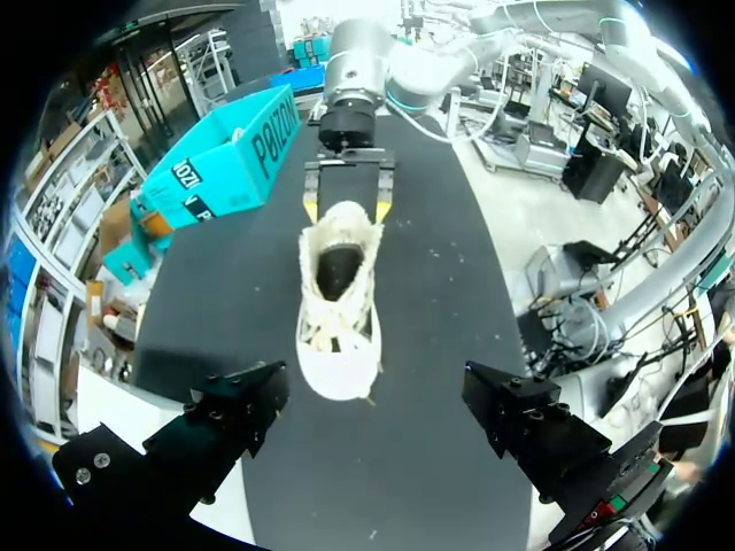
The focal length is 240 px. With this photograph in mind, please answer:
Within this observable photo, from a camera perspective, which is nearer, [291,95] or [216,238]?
[216,238]

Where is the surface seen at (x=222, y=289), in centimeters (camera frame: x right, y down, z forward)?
(-25.8, 0.9, 34.2)

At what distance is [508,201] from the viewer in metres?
1.454

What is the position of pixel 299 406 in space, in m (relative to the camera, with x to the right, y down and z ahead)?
(-0.096, 0.149, 0.256)

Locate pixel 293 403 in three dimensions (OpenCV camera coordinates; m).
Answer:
(-0.104, 0.146, 0.258)

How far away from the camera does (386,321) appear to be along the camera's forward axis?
0.306 metres

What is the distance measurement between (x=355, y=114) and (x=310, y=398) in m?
0.352

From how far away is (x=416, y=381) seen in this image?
0.267 metres

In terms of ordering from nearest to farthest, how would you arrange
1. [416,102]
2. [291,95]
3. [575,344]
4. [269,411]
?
[269,411], [416,102], [291,95], [575,344]

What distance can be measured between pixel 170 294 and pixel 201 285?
9.3cm

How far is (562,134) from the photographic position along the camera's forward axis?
1.397 m

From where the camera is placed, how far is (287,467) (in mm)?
216

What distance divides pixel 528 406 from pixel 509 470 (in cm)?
25.4

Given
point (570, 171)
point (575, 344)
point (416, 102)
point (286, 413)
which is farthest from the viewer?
point (570, 171)

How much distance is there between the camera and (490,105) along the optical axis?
2.232 metres

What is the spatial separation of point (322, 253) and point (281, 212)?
0.209 m

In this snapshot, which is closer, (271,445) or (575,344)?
(271,445)

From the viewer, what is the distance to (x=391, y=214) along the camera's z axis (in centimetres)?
39.6

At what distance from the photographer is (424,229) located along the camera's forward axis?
1.239ft

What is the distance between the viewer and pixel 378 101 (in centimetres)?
28.8

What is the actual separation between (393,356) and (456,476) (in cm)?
17.4

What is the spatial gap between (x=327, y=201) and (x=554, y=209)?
1.799 metres
